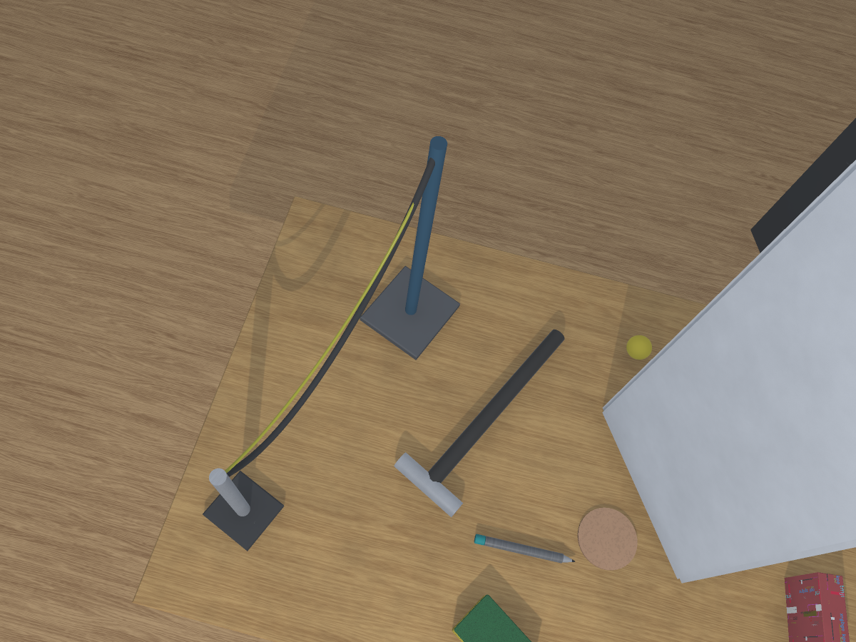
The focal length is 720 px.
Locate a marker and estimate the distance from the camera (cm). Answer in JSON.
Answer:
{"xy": [521, 548], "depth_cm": 101.7}

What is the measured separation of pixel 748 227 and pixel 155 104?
1.983 meters

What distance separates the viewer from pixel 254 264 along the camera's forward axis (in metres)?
2.138

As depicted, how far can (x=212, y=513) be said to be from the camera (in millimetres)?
996

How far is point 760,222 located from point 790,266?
54.6cm

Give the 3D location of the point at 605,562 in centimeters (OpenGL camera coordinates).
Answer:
(25.5, -34.5, -102.9)

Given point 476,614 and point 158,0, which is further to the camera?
point 158,0

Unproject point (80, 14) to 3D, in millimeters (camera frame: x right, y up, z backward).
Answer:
(-1194, 1054, -2474)

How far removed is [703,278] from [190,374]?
1575 millimetres

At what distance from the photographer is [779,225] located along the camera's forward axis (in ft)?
3.626

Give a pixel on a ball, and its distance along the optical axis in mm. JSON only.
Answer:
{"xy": [639, 347], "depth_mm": 1140}

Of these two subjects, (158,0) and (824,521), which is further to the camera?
(158,0)

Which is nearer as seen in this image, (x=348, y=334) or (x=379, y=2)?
(x=348, y=334)

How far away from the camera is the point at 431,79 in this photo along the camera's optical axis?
8.204ft

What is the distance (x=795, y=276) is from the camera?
65.1 centimetres

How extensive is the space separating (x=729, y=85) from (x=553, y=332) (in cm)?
193.4

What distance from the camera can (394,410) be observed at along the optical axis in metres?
1.098

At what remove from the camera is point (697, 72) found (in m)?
2.634

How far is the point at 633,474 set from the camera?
1078mm
